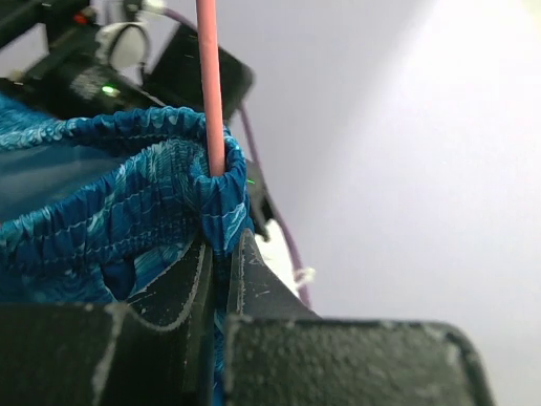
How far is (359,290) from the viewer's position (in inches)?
26.40

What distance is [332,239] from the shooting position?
2.210 ft

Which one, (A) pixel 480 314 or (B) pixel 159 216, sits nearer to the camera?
(B) pixel 159 216

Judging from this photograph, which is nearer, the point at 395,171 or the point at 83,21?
the point at 83,21

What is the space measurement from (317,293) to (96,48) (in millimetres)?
503

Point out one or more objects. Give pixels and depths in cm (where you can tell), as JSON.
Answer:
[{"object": "waistband", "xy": [122, 195], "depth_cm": 13.9}, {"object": "hanger wire", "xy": [209, 59]}]

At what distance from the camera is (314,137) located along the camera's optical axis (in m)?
0.663

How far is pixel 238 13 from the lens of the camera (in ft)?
2.210

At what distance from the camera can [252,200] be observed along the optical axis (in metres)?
0.301

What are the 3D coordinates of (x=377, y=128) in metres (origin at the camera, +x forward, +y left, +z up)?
(0.652, -0.168, 0.117)

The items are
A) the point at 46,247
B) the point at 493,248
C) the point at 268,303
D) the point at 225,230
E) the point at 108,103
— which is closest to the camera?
the point at 268,303

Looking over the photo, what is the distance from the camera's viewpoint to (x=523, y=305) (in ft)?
2.073

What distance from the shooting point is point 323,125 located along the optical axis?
660mm

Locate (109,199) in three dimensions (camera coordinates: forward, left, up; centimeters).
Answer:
(13.9, 5.6, 0.1)

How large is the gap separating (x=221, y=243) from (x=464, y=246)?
0.611m

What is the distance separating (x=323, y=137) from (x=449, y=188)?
0.206 metres

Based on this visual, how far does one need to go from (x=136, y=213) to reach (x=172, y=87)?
0.178 meters

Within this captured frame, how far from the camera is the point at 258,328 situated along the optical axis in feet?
0.109
